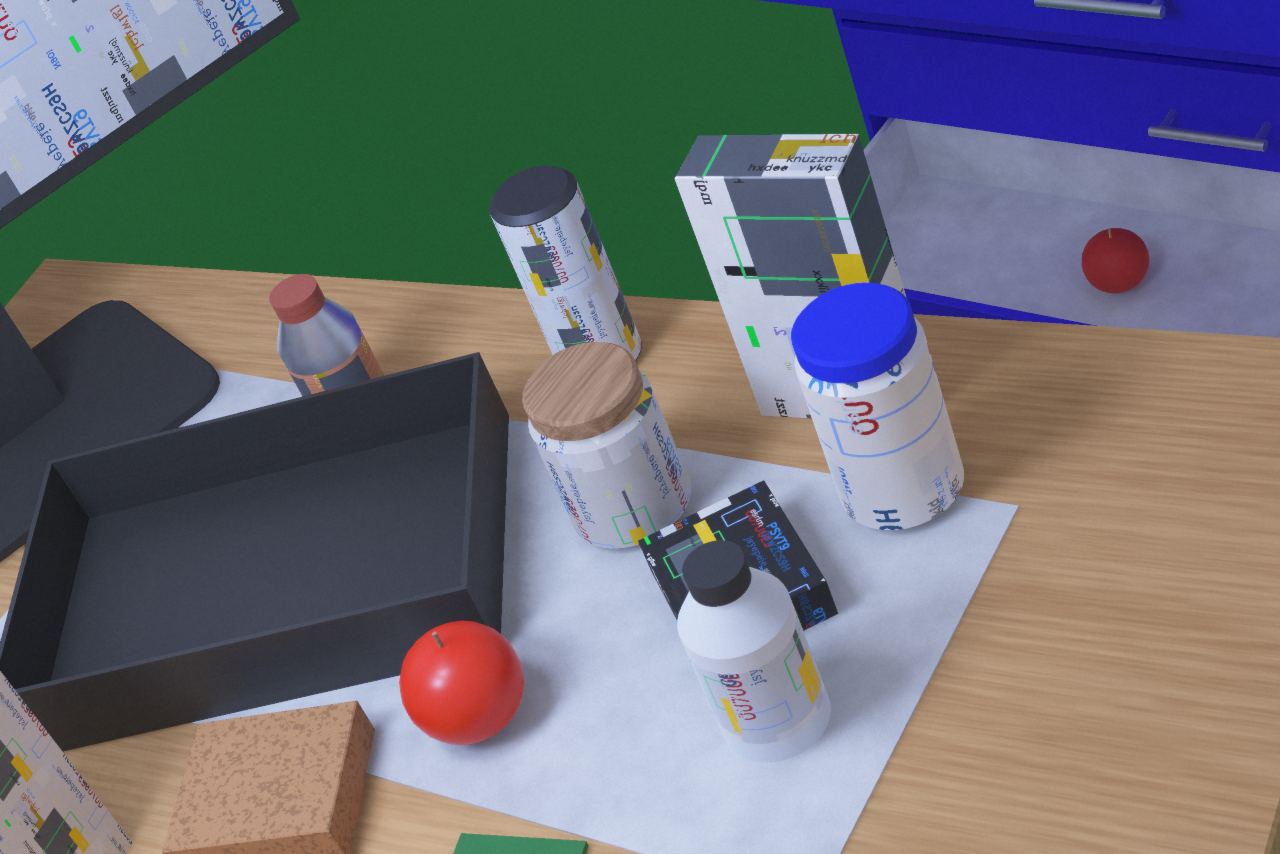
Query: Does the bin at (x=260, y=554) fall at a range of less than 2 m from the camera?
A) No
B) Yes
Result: B) Yes
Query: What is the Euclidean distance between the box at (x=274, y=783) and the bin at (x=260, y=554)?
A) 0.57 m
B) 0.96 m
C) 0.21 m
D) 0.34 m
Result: C) 0.21 m
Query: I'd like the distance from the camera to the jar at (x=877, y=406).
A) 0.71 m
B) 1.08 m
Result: B) 1.08 m
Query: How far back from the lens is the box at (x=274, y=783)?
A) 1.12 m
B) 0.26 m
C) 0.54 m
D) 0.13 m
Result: A) 1.12 m
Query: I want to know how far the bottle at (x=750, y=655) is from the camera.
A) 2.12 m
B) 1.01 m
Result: B) 1.01 m
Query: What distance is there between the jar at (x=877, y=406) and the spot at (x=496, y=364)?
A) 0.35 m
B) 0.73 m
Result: A) 0.35 m
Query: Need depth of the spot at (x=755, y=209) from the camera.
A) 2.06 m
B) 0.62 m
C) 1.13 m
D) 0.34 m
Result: C) 1.13 m
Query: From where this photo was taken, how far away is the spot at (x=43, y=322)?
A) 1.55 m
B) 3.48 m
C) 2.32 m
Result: A) 1.55 m
